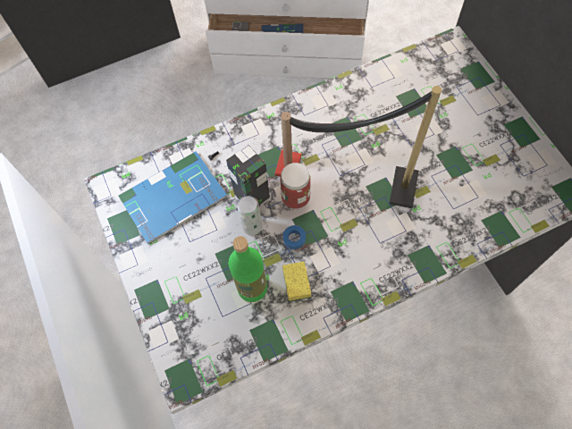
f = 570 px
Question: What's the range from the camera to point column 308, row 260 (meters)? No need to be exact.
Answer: ~1.5 meters.

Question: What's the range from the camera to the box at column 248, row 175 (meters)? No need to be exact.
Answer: ~1.4 meters.

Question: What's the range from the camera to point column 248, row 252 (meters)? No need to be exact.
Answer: ~1.2 meters.

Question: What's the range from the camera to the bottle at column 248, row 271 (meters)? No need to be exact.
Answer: ~1.3 meters.

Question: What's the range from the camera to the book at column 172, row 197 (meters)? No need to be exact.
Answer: ~1.5 meters.

